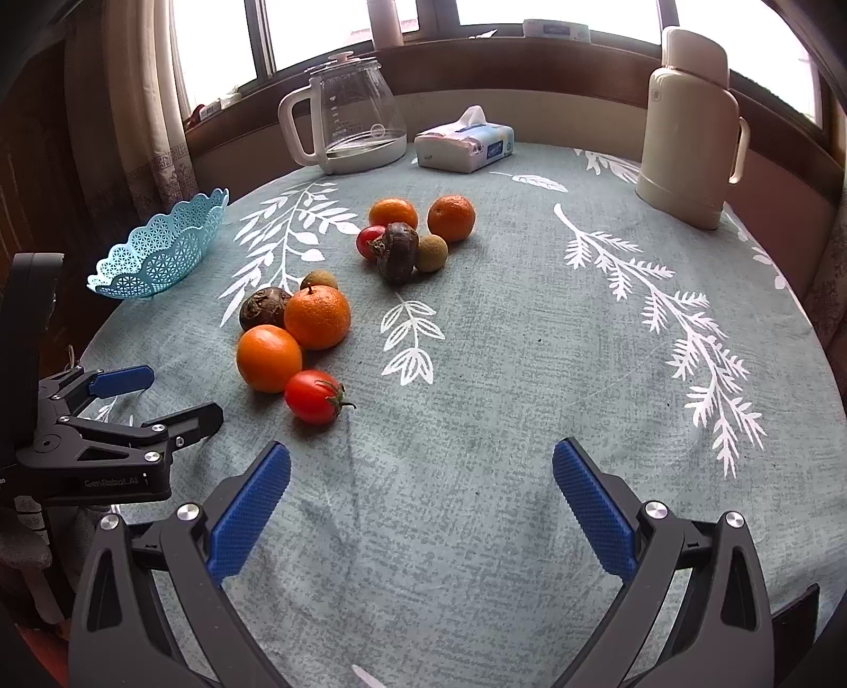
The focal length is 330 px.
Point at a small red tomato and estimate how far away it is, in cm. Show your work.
Position in the image: (313, 392)
Edge pixels: (301, 371), (330, 421)
Size in pixels = √((330 − 301)² + (421 − 371)²) = 58 px
True size ≈ 2.7 cm
Depth = focal length × true size ÷ size in pixels = 330 × 2.7 ÷ 58 = 15.4 cm
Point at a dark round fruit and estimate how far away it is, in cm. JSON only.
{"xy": [266, 304], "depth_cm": 19.6}
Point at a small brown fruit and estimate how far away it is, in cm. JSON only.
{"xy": [430, 259], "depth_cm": 21.7}
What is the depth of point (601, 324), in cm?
17.3
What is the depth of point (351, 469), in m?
0.133
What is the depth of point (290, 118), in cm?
36.5
